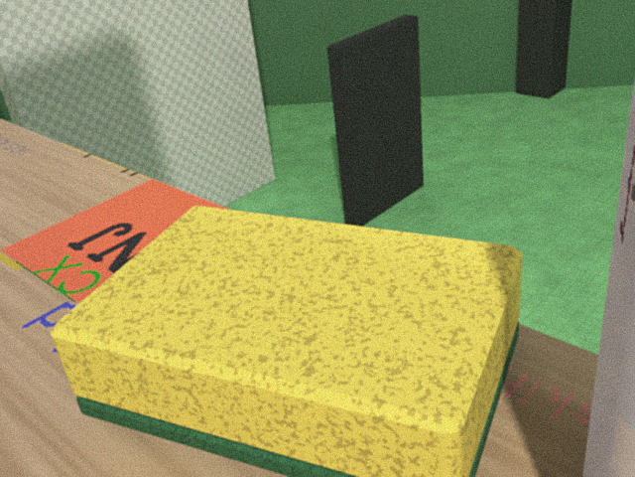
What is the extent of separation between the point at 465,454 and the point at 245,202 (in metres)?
1.53

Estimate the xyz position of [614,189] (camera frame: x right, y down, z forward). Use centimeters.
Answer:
(65.5, -10.8, 150.7)

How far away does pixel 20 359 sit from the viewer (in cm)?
20.5

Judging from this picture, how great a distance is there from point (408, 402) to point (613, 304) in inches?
1.86

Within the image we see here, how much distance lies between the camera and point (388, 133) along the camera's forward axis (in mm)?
1455

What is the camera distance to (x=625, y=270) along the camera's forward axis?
93 mm

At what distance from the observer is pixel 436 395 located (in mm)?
133

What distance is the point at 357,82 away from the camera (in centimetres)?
133.6

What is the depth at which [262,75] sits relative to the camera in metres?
2.18

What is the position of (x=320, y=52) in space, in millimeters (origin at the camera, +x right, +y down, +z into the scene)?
(11, -575, 2112)

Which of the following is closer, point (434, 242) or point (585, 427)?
point (585, 427)

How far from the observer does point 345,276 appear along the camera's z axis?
0.564 feet

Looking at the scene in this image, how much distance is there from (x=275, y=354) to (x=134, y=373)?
0.04m

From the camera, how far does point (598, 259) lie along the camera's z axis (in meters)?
1.28

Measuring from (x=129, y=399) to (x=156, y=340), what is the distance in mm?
20

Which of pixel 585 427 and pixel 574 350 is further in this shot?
pixel 574 350

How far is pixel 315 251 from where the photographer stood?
0.603 ft

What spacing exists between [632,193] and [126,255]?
198mm

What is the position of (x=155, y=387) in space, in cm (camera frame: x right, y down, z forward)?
(-3.8, 3.5, 15.9)

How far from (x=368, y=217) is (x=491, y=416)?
133.2 cm
